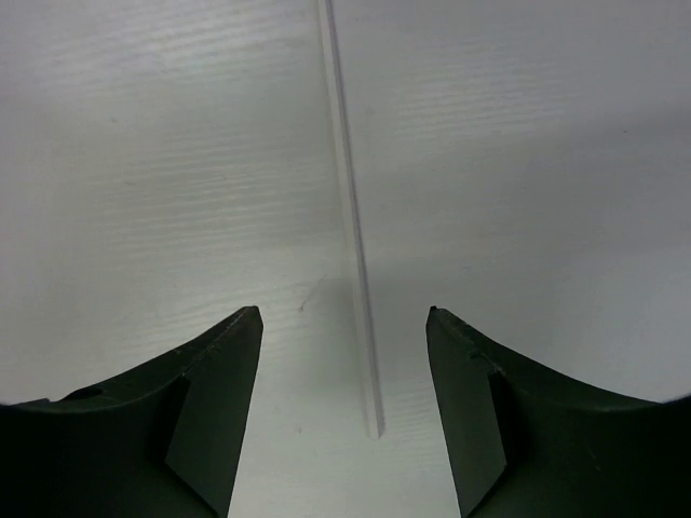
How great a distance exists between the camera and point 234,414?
0.385 feet

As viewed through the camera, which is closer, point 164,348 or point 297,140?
point 297,140

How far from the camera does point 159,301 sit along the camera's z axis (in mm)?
195

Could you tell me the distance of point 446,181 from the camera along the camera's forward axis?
0.573 feet

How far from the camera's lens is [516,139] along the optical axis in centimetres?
16.8

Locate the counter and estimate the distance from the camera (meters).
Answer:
(541,162), 0.171 meters

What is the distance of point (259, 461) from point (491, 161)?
18.8cm

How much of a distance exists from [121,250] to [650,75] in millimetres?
227

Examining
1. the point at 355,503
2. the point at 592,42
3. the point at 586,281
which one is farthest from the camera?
the point at 355,503

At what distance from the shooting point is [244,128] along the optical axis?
0.170 m

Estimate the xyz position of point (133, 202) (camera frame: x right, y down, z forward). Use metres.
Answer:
(-0.089, -0.023, 0.181)

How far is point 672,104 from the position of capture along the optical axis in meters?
0.162

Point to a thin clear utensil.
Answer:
[351, 216]

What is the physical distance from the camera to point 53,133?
17.2 centimetres

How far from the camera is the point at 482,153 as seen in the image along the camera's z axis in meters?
0.170

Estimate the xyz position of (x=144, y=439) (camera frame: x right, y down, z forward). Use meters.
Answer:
(-0.031, 0.029, 0.067)

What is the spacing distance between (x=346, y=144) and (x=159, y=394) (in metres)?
0.124

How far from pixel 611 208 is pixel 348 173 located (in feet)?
0.365

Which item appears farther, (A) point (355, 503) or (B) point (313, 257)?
(A) point (355, 503)
